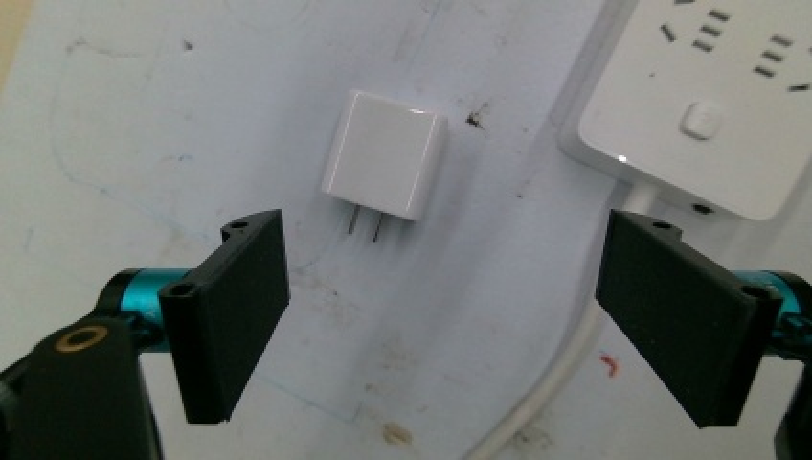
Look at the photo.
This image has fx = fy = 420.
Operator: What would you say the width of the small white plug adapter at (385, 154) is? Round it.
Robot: 0.05m
